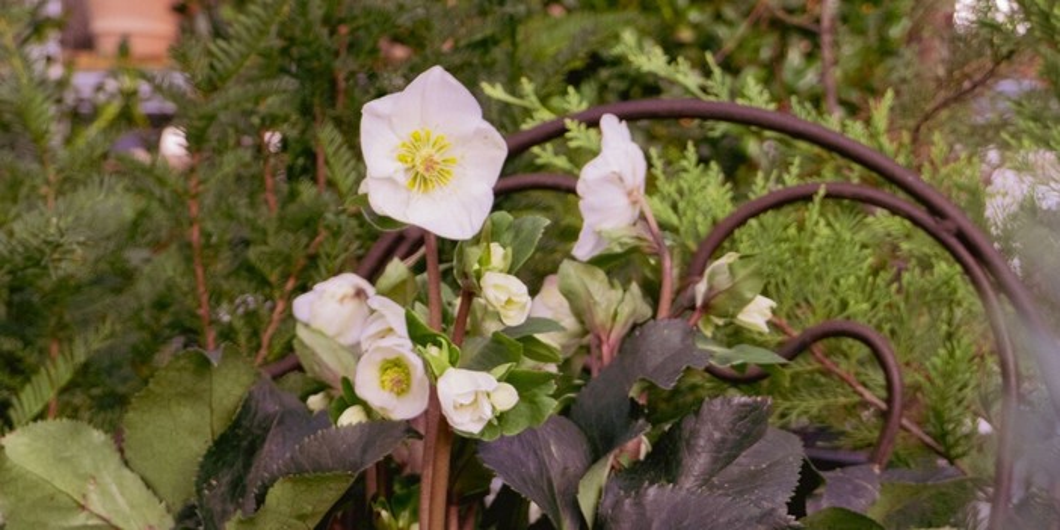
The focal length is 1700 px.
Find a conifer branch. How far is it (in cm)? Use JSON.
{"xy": [287, 296], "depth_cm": 103.9}
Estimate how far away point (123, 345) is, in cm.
104.5
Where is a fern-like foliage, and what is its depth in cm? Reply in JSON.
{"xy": [55, 375], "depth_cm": 94.5}
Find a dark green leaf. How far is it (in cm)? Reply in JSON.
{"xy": [183, 420], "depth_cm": 81.3}
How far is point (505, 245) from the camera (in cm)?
76.7
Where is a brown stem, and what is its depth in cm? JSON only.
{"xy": [198, 252], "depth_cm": 102.6}
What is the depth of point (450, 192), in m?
0.755
